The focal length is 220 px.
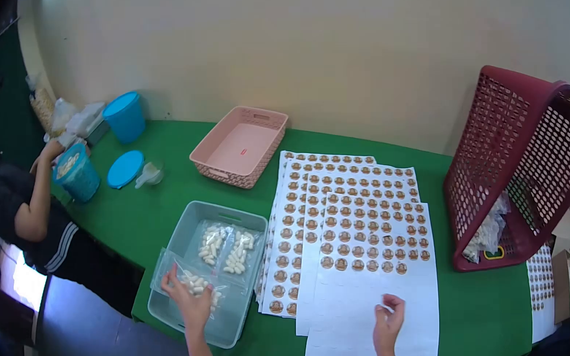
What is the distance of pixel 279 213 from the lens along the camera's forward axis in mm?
608

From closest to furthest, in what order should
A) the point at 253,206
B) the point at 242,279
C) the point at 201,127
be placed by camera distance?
the point at 242,279 < the point at 253,206 < the point at 201,127

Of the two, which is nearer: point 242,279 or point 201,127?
point 242,279

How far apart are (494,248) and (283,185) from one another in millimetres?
701

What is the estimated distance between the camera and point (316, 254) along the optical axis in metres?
0.529

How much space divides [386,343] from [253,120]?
2.698ft

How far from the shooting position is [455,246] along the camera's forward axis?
44.7 centimetres

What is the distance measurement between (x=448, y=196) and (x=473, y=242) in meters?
0.171

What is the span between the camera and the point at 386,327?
0.974ft

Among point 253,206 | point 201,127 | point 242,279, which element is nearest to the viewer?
point 242,279

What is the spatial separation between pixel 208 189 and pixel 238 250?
25.2cm

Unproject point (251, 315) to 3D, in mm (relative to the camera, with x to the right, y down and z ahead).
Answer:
(-84, 312, 438)

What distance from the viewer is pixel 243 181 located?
0.634 m

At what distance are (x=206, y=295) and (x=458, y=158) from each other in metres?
0.728

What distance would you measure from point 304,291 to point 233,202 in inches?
12.87

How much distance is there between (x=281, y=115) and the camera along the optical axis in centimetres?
80.1

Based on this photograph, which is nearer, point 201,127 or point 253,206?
point 253,206

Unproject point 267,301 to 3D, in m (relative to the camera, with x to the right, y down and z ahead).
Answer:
(-0.046, 0.281, 0.457)

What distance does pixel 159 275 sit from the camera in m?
0.400

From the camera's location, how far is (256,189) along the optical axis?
66.9 centimetres

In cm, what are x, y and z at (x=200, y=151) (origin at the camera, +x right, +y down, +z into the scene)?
(-27.4, -8.6, 68.7)

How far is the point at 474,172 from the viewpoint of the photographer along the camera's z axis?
405 millimetres
